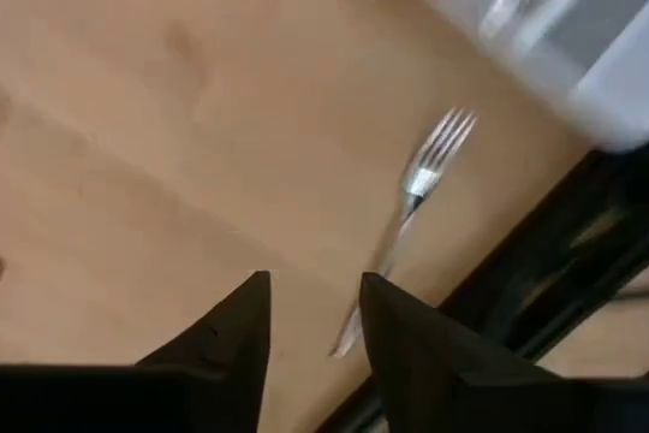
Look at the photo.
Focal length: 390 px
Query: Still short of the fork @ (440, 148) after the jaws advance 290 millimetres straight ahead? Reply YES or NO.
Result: NO
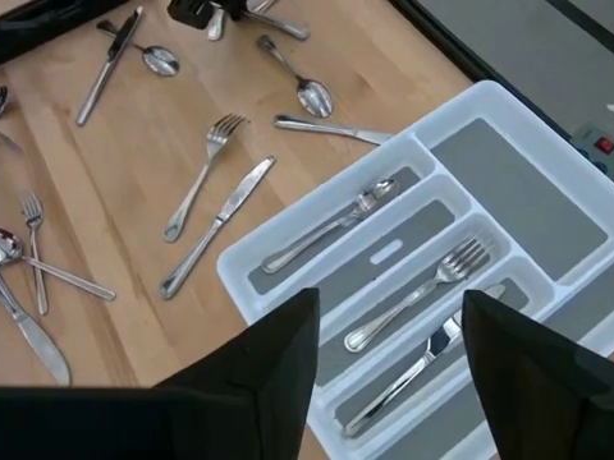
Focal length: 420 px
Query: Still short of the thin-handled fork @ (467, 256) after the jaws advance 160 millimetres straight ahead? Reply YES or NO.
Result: YES
